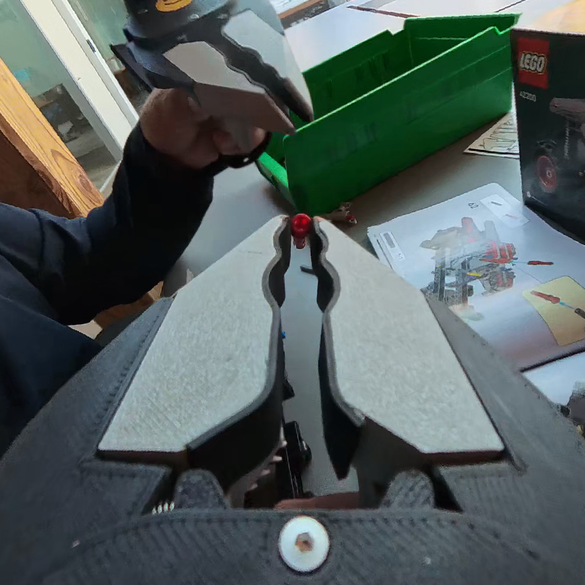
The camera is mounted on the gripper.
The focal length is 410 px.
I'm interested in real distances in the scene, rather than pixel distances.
distance from point x=132, y=356 to point x=194, y=314 is roughly 0.6 inches
From where the picture was taken, point x=91, y=378 is about 3.1 inches away.
Comparing point x=508, y=466 with point x=443, y=192, the object at greater depth is point x=443, y=192.
In this image, the depth of point x=228, y=265 is roughly 4.2 inches.
